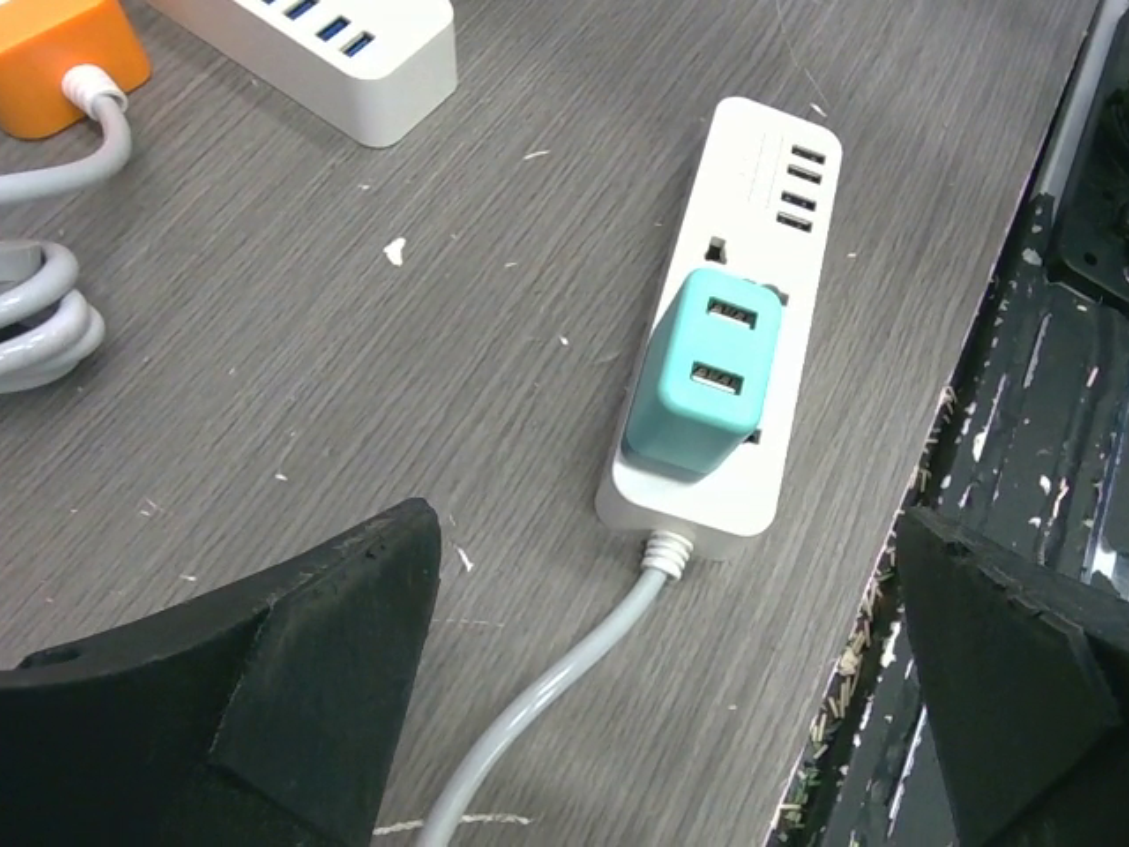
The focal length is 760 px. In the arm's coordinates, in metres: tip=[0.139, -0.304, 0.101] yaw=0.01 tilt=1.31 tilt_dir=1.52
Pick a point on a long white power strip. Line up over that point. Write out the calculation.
Long white power strip: pixel (748, 149)
Spot straight below the gripper: (604, 608)
Error right in the picture ≈ 0.039 m
Error up in the picture ≈ 0.153 m
Picture right, in the arm's axes = (cos(yaw), sin(yaw)) = (cos(0.01), sin(0.01)) = (1.000, 0.010)
Picture up, in the arm's axes = (-sin(yaw), cos(yaw)) = (-0.010, 1.000)
Move = error right * picture right + error up * picture up = 0.039 * (1.000, 0.010) + 0.153 * (-0.010, 1.000) = (0.037, 0.153) m
New position = tip + move = (0.139, -0.304) + (0.037, 0.153) = (0.176, -0.151) m
Length of the move = sqrt(0.037^2 + 0.153^2) = 0.157 m
Lined up before the move (within 0.02 m)? 0.157 >= 0.02, so no
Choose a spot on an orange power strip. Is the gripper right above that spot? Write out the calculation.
Orange power strip: pixel (22, 53)
Spot straight below the gripper: (604, 608)
Error right in the picture ≈ -0.179 m
Error up in the picture ≈ 0.141 m
Picture right, in the arm's axes = (cos(yaw), sin(yaw)) = (cos(0.01), sin(0.01)) = (1.000, 0.010)
Picture up, in the arm's axes = (-sin(yaw), cos(yaw)) = (-0.010, 1.000)
Move = error right * picture right + error up * picture up = -0.179 * (1.000, 0.010) + 0.141 * (-0.010, 1.000) = (-0.180, 0.139) m
New position = tip + move = (0.139, -0.304) + (-0.180, 0.139) = (-0.041, -0.165) m
Length of the move = sqrt((-0.180)^2 + 0.139^2) = 0.227 m
Lined up (within 0.02 m)? 0.227 >= 0.02, so no
